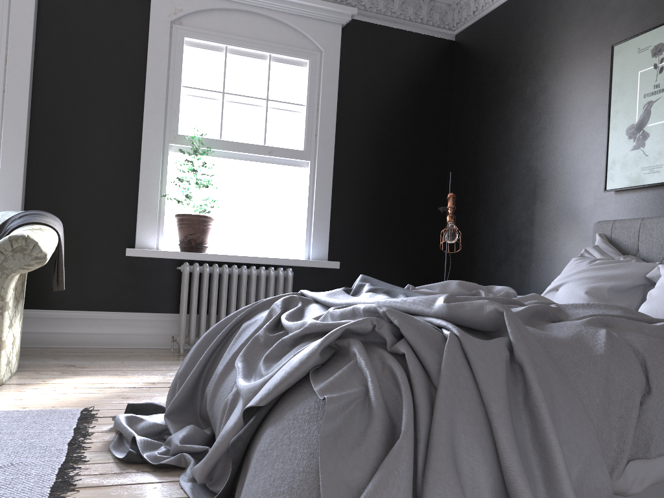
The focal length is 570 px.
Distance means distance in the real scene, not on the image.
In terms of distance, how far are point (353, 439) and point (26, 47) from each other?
16.0 feet

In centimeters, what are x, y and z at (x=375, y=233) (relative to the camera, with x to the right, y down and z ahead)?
(46, -29, 612)

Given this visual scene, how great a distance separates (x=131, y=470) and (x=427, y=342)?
53.2 inches

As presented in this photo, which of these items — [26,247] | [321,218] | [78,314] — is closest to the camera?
[26,247]

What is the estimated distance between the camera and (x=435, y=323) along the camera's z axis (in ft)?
6.07

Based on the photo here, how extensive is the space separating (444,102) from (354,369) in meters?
5.30

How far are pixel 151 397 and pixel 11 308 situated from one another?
3.50 feet

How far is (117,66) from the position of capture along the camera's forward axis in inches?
207

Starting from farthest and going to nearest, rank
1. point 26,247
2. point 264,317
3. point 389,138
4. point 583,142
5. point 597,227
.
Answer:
point 389,138 → point 583,142 → point 597,227 → point 26,247 → point 264,317

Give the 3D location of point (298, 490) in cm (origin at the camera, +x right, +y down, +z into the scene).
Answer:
(-8, 57, 142)

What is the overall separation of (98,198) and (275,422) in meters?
4.15

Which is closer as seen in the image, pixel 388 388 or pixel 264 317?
pixel 388 388

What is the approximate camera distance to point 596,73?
173 inches

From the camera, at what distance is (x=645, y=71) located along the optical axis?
392 centimetres

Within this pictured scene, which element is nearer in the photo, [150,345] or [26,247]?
[26,247]

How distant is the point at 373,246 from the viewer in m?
6.12

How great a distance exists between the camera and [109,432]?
8.98 feet

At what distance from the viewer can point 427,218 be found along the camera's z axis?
6327 mm

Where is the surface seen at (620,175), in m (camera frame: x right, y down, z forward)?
(2.04, -0.60, 4.06)

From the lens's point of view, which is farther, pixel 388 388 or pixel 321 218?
pixel 321 218

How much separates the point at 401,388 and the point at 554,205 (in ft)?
12.1

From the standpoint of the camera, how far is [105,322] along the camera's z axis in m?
5.21

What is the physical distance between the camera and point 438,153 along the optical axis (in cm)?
637
